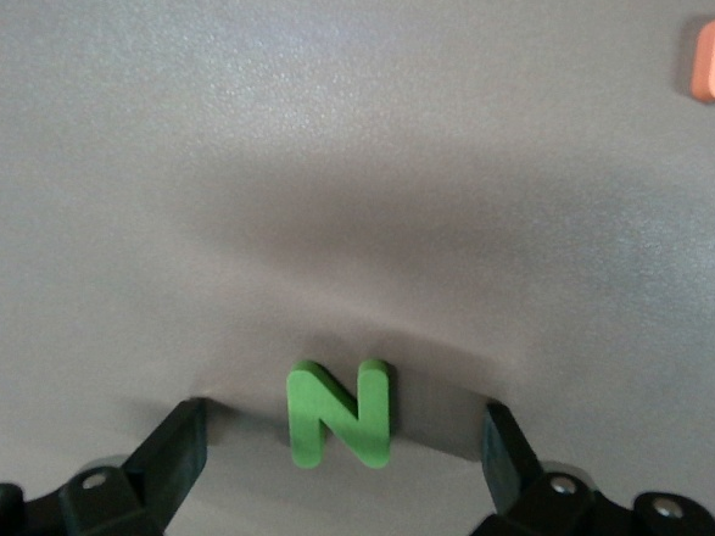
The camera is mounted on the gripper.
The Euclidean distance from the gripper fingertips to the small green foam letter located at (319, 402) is 0.034 m.
